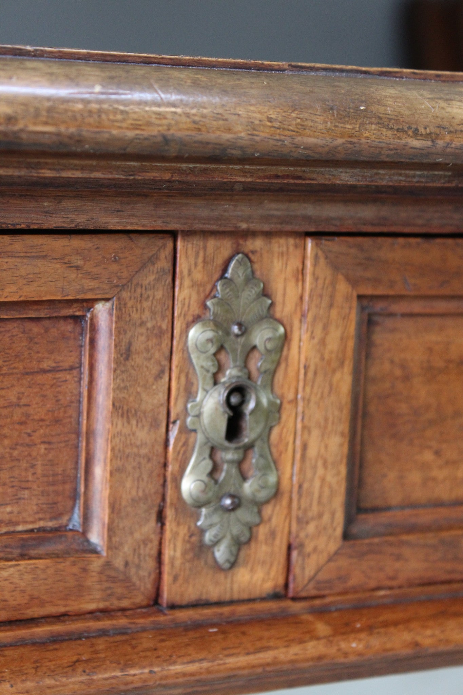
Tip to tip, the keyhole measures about 2 centimeters.
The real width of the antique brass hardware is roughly 3 centimeters.
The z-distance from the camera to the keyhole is 35 centimeters.
